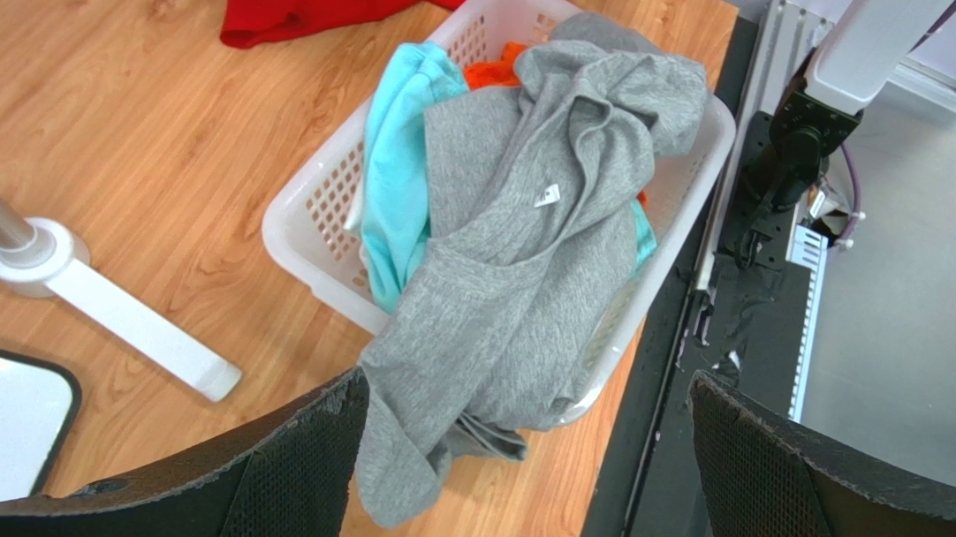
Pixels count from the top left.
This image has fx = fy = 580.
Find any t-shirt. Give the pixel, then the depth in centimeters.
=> (527,268), 35.5 cm
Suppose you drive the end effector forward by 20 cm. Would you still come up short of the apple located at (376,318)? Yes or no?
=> This image doesn't seem to have an apple in it.
